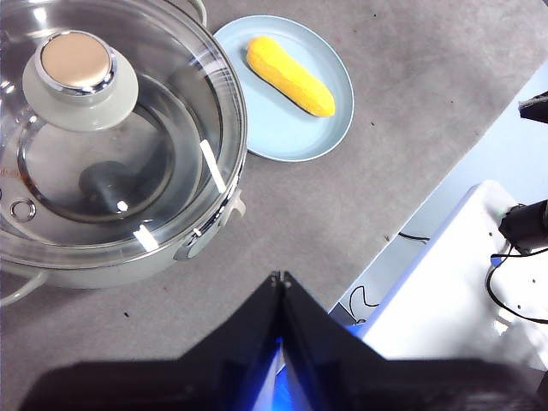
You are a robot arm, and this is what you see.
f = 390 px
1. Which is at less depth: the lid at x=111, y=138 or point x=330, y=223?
the lid at x=111, y=138
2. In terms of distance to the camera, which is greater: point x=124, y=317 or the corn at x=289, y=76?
the corn at x=289, y=76
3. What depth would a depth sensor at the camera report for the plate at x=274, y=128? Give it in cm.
48.3 centimetres
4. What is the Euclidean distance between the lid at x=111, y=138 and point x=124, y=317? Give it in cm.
17.4 centimetres
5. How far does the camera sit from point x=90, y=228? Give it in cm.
33.5 centimetres
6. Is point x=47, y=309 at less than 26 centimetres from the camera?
no
